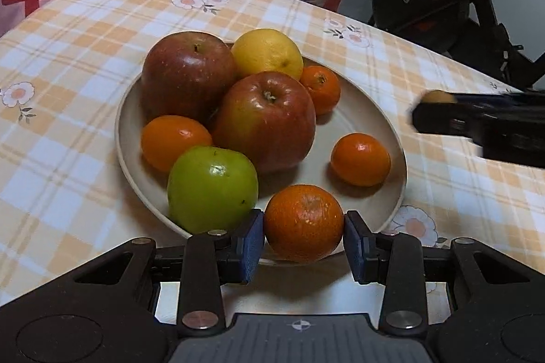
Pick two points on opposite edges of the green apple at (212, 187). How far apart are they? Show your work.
True size ≈ 4.5 cm
Edge pixels: (167, 193), (258, 183)
Apparent size = √((258 - 167)² + (193 - 183)²) = 92 px
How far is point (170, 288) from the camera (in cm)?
15.5
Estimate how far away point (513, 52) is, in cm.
95.4
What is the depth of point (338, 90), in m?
0.278
